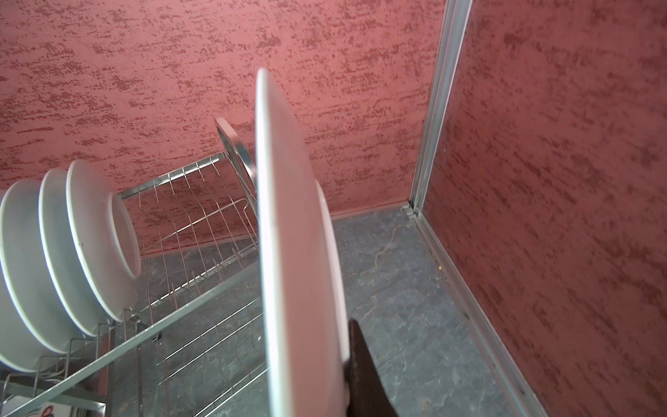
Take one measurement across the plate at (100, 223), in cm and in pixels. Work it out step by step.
Physical size ≈ 15.5 cm
Opposite edges: (81, 160), (125, 308)
Size in the image = √((125 - 81)² + (308 - 160)²) = 154 px
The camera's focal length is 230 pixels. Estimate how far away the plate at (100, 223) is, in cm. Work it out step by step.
Depth = focal length × physical size / size in the image = 230 × 15.5 / 154 = 23.1 cm
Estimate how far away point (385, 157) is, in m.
0.659
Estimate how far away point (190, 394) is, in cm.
46.3
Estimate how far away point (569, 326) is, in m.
0.360
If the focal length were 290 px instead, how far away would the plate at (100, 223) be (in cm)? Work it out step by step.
Depth = focal length × physical size / size in the image = 290 × 15.5 / 154 = 29.2 cm
